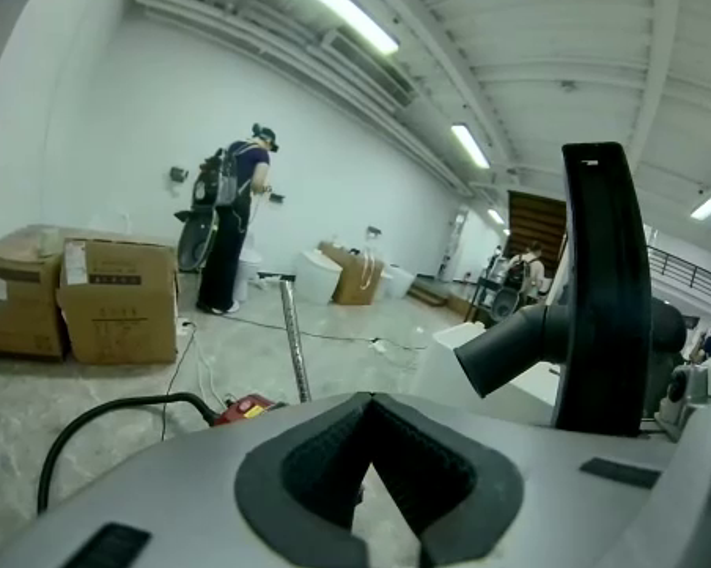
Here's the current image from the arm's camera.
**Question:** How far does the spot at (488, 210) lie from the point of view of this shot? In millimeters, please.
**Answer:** 5595 mm.

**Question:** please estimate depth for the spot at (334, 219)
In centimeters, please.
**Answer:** 331.4 cm.

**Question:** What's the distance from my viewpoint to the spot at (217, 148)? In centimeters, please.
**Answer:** 205.7 cm.

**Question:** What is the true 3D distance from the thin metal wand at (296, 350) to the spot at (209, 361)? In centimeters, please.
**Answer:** 104.6 cm.

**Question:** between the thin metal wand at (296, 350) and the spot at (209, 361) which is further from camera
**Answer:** The spot at (209, 361).

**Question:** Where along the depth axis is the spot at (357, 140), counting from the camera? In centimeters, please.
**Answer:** 304.5 cm.

